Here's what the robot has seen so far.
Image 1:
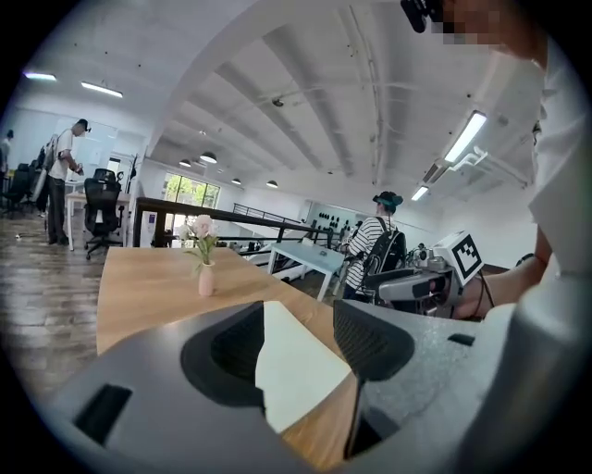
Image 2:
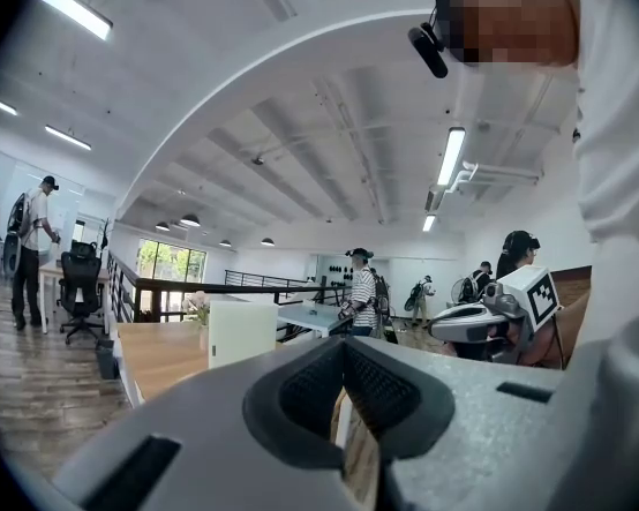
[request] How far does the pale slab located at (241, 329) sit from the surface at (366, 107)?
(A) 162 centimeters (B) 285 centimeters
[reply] B
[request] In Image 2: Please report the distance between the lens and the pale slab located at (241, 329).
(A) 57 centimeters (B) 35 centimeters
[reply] A
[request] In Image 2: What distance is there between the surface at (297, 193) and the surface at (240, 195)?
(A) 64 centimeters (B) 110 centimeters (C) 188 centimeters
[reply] C
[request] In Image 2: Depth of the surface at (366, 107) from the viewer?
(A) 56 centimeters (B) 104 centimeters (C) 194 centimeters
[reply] C
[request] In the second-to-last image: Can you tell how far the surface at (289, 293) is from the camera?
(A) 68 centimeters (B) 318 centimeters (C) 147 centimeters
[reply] A
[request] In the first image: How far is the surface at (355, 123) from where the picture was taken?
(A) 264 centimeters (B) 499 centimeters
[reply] A
